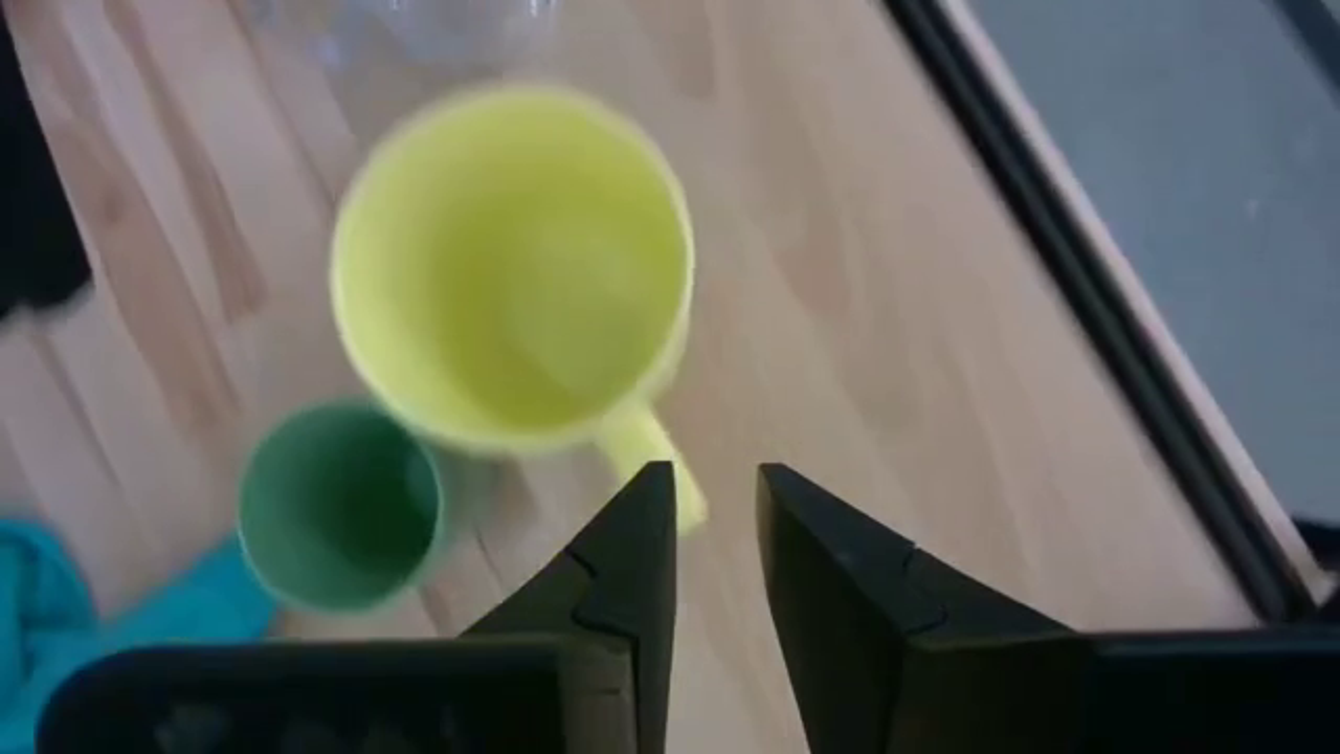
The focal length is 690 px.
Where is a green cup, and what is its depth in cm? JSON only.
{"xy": [342, 516], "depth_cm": 33.6}
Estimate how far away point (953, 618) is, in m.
0.062
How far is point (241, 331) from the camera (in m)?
0.405
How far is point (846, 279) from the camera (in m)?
0.247
